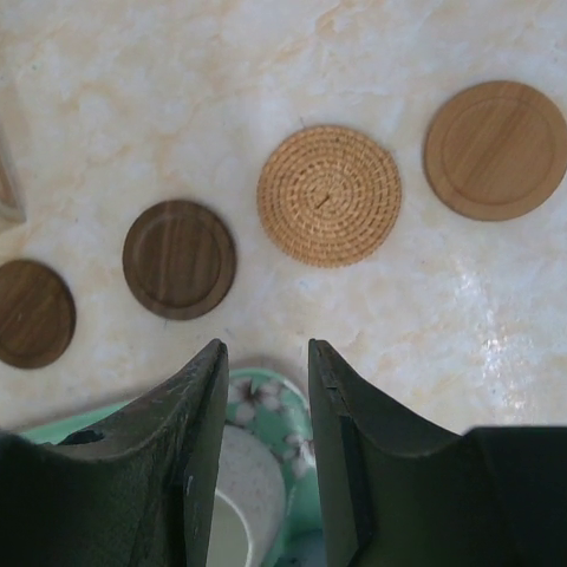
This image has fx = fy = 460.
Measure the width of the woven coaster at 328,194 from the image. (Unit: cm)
9.9 cm
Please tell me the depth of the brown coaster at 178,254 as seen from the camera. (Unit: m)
0.345 m
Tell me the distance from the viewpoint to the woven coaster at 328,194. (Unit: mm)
322 mm
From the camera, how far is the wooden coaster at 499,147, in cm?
30.0 cm
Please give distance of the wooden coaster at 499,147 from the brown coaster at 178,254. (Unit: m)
0.233 m
